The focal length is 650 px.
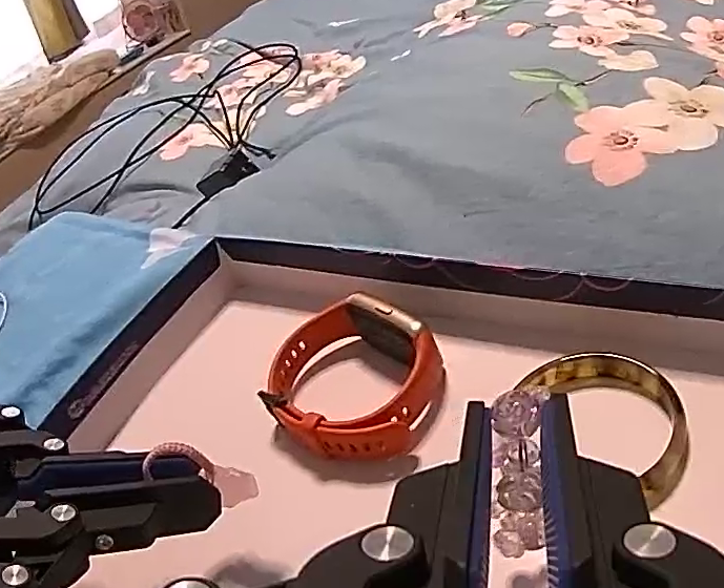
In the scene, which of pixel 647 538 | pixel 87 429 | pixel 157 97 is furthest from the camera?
pixel 157 97

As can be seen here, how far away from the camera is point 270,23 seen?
1163 millimetres

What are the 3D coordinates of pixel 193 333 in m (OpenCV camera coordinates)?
(-0.085, 0.020, 0.316)

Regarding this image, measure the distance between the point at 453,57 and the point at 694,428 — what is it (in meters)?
0.488

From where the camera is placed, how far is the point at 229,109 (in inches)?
34.91

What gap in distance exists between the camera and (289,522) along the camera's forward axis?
0.215 metres

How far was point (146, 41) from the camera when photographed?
2.371m

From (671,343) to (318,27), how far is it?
39.41 inches

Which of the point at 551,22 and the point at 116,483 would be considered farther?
the point at 551,22

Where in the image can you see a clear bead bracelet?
[519,470]

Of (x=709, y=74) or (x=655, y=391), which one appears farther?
(x=709, y=74)

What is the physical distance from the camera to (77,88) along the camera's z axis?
6.717 feet

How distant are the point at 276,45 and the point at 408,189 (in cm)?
69.9

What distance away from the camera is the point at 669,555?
0.071 meters

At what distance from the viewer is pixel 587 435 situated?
7.85 inches

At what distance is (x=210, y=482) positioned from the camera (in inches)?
7.40

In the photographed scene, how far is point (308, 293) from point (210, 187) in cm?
44.5

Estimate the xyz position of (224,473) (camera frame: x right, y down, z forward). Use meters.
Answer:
(-0.045, 0.056, 0.197)
